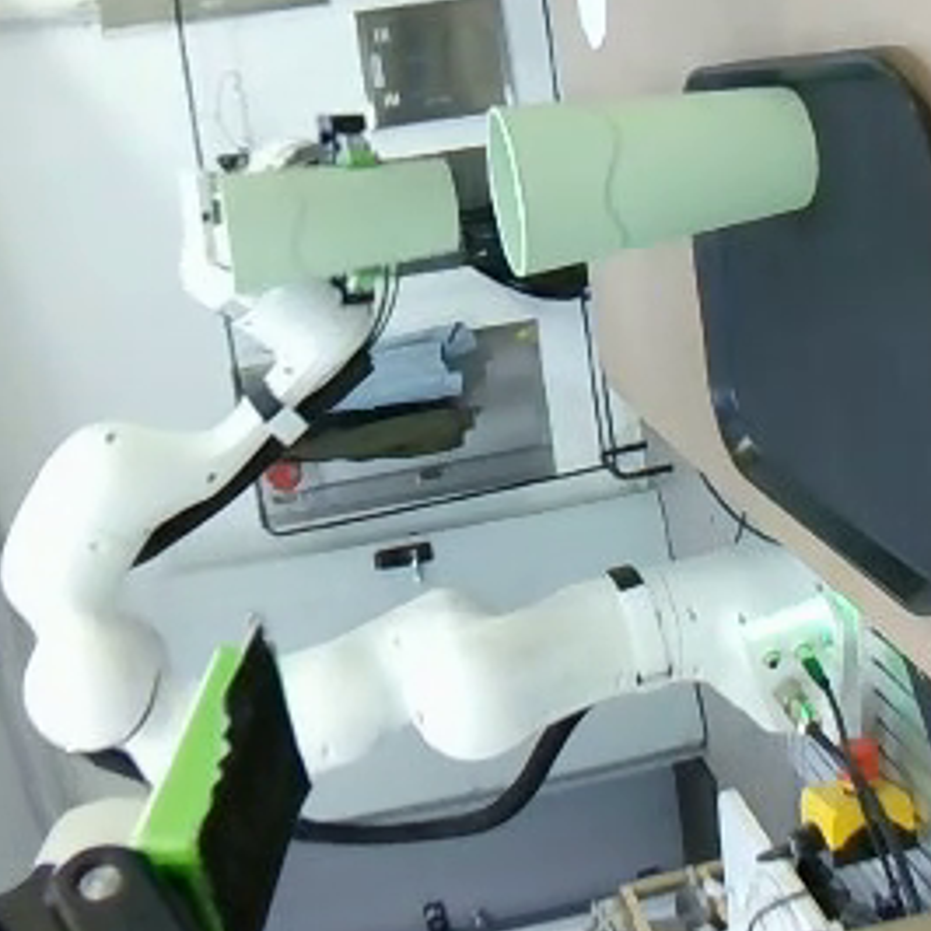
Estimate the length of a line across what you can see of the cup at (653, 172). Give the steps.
True span ≈ 7.1 cm
Endpoints: (639, 99), (667, 239)
Apparent span = √((667 − 639)² + (239 − 99)²) = 143 px
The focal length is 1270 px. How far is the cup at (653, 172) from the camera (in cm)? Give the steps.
Depth = focal length × true span / apparent span = 1270 × 7.1 / 143 = 63.1 cm
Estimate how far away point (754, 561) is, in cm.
111.8
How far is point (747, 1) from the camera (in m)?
0.703
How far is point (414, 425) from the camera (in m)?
4.319
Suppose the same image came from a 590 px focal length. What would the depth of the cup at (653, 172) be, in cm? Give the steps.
Depth = focal length × true span / apparent span = 590 × 7.1 / 143 = 29.3 cm
